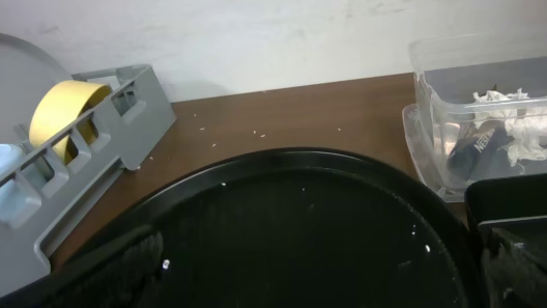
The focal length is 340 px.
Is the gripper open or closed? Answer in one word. Open
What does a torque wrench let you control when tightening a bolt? How much twisting force is applied
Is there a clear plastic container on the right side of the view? Yes, there is.
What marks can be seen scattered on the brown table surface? Small white specks
What forward advance puts the fingertips level with the tub at (530, 65) in millimeters? Roughly is fine. Just the number. 351
The round tray at (301, 225) - right of the hand or not? Return a boolean. False
